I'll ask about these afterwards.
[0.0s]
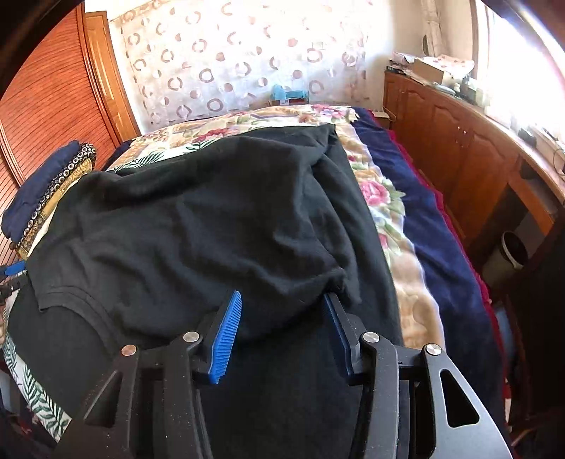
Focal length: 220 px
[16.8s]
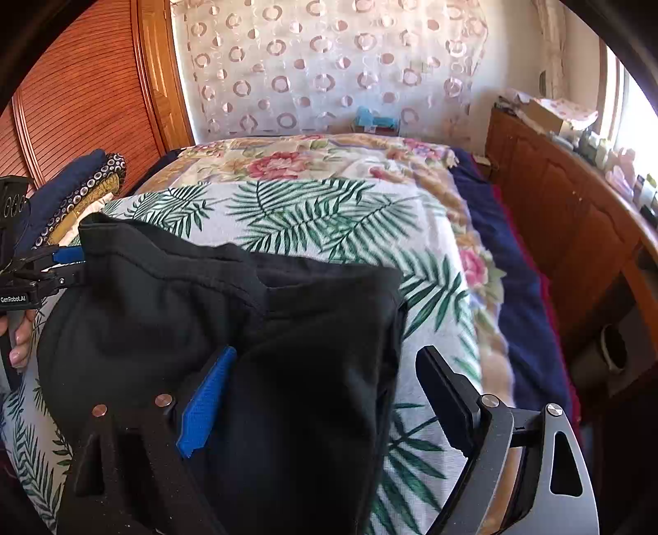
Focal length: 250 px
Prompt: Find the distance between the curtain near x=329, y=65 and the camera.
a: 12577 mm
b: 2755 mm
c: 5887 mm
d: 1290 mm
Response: d

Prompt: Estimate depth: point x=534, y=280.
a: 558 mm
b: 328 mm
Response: a

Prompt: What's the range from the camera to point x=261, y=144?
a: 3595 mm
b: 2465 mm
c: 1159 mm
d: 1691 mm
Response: c

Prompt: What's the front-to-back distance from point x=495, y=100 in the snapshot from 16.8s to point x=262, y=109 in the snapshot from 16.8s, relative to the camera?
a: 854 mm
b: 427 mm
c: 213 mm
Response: b

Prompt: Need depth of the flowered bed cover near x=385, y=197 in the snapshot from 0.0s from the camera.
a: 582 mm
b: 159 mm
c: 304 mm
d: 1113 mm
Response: a

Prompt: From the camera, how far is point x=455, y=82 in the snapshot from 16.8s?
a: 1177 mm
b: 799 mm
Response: a

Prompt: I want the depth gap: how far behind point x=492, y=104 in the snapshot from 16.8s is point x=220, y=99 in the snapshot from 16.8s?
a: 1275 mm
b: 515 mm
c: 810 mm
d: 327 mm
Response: d

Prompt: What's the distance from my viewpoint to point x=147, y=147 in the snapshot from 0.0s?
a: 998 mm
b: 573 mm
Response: a

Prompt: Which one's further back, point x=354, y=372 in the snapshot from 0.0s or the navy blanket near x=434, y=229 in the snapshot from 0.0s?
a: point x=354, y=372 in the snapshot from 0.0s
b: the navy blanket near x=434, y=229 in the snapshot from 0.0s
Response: b

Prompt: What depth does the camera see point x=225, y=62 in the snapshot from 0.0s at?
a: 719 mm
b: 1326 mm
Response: b

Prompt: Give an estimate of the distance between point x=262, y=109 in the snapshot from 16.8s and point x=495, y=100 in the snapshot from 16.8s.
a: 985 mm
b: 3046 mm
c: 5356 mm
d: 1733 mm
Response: d

